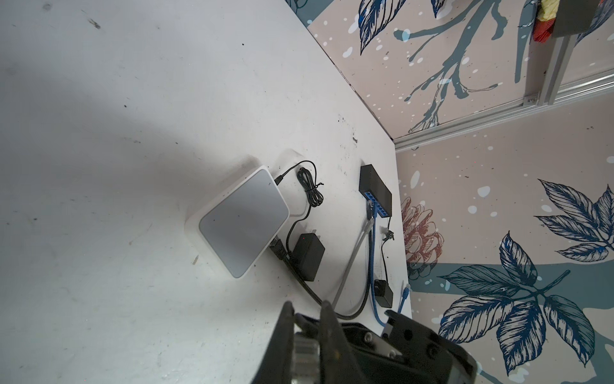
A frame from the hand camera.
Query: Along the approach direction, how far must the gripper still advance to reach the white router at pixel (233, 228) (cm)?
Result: ~10.7 cm
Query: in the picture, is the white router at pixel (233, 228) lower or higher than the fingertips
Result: higher
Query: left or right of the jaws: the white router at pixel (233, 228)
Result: left
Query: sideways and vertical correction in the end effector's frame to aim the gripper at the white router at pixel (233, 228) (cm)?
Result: left 6.7 cm; down 3.7 cm
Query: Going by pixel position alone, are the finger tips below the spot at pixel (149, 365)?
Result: no
